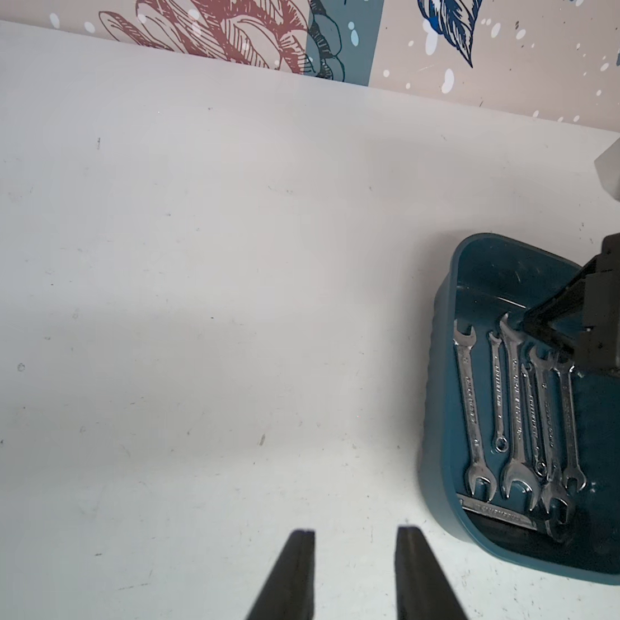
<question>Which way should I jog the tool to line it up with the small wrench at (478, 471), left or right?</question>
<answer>right</answer>
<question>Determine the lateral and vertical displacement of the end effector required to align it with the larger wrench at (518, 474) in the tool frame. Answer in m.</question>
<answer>0.132 m to the right / 0.153 m down</answer>
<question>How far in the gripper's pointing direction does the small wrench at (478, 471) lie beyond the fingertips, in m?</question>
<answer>0.158 m</answer>
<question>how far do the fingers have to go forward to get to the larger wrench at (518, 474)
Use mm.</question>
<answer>165 mm</answer>
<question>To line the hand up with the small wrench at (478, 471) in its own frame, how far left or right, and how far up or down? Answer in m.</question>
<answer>0.095 m to the right / 0.143 m down</answer>
